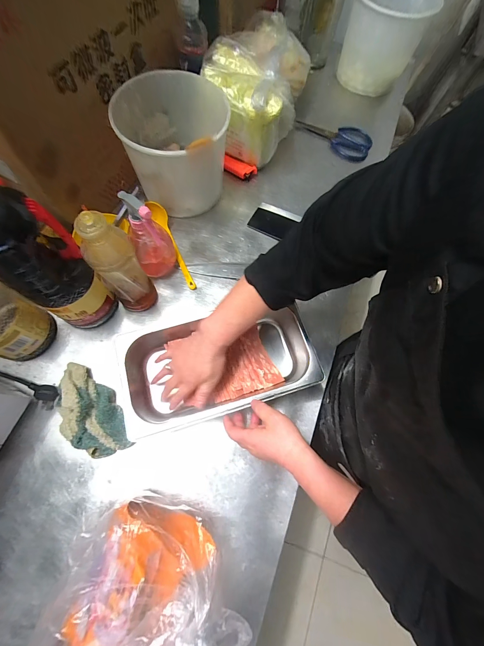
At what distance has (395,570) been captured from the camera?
27.9cm

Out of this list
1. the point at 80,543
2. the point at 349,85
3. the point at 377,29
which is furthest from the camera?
the point at 349,85

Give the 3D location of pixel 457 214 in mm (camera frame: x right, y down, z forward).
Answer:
(159, -80, 204)

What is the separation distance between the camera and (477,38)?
121.5 centimetres

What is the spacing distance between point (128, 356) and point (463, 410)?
0.434 m

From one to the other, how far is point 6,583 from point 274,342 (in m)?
0.537

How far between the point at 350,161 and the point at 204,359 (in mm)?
645

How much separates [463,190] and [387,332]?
4.96 inches

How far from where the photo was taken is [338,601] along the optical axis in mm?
976

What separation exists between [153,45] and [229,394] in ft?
2.315

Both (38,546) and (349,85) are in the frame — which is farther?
(349,85)

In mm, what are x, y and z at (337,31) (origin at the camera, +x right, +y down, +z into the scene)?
(281, -854, 815)

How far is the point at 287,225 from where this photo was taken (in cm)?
62.6

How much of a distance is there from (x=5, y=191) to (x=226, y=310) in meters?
0.286

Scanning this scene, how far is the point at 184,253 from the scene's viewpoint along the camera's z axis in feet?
1.950

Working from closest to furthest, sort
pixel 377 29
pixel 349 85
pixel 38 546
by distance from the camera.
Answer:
pixel 38 546 < pixel 377 29 < pixel 349 85

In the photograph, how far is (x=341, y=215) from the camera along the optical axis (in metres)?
0.283

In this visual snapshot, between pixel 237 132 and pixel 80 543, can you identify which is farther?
pixel 237 132

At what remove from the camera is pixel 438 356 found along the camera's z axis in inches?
7.93

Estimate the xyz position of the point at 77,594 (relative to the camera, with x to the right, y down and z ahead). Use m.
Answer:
(-0.179, 0.297, 0.304)

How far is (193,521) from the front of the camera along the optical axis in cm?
39.4

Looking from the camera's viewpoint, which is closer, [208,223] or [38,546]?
[38,546]

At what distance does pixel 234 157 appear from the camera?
0.664m
